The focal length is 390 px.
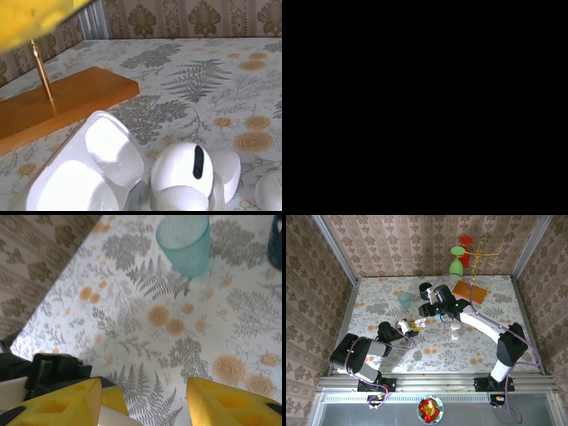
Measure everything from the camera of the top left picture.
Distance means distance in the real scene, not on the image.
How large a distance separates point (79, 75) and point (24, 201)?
1.851 ft

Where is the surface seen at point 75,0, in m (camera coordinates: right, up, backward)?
(-0.022, 0.035, -0.137)

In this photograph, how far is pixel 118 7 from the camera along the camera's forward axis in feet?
2.846

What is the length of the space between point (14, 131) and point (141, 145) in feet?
0.519

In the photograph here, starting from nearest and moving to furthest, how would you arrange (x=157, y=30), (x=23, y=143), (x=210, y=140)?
(x=210, y=140) → (x=23, y=143) → (x=157, y=30)

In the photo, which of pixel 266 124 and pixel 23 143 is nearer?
pixel 266 124

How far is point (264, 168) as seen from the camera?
346mm

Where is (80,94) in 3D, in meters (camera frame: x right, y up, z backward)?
(-0.082, 0.015, -0.542)

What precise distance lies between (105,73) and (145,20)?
0.954 ft

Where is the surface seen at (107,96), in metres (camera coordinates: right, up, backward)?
(-0.044, 0.010, -0.525)

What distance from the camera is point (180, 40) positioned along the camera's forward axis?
75.5 centimetres

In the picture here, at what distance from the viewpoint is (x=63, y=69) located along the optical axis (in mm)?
712

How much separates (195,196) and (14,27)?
0.080 metres

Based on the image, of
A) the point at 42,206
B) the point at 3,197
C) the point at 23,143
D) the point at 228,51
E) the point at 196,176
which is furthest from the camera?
the point at 228,51

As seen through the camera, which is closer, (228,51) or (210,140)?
(210,140)

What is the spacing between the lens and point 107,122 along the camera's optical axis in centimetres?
9.4

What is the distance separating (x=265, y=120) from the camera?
1.388 feet

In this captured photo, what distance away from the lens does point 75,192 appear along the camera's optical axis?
0.068m

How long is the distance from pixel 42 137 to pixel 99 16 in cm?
46.9

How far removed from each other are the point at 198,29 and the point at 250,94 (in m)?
0.341

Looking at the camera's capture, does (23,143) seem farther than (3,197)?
Yes

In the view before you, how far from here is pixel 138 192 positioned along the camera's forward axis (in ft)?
0.270

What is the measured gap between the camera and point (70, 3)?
13.2 centimetres
